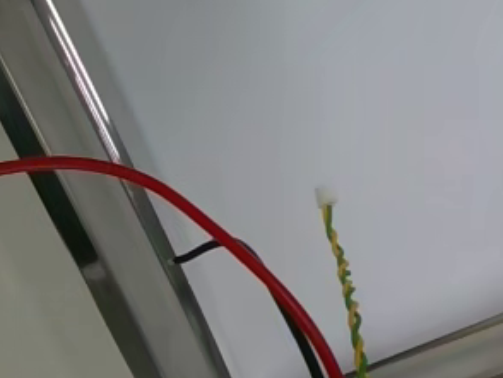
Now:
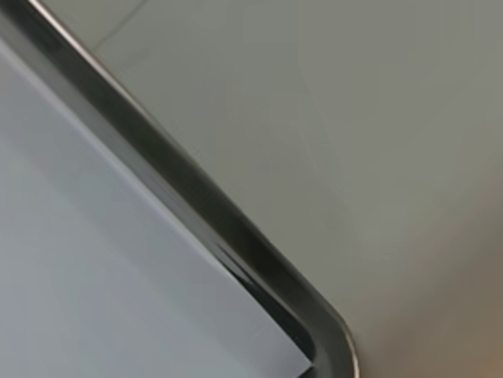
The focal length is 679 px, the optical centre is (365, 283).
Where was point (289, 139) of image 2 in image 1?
out of view
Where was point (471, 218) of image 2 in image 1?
out of view
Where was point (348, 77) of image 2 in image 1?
out of view
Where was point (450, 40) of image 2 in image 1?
out of view
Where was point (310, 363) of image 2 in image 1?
out of view
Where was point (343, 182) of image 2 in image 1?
out of view
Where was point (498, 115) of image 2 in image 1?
out of view
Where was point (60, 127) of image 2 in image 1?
out of view
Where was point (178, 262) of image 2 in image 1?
out of view
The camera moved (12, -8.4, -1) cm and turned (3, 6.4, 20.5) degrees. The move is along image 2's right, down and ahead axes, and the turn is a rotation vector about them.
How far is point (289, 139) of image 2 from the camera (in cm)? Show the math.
Same point in image 1: out of view, so can't triangulate
Depth ≈ 26.5 cm
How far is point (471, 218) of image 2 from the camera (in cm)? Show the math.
Same point in image 1: out of view, so can't triangulate
Depth ≈ 28.0 cm
